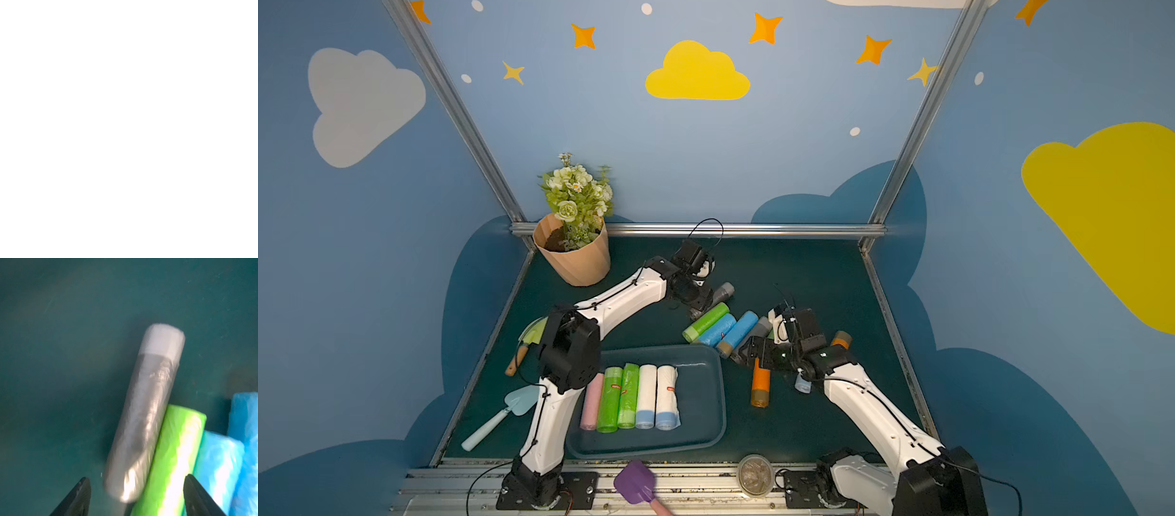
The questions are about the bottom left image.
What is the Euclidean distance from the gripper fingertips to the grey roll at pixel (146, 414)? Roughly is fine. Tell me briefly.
The grey roll at pixel (146, 414) sits 5 cm from the gripper's fingertips.
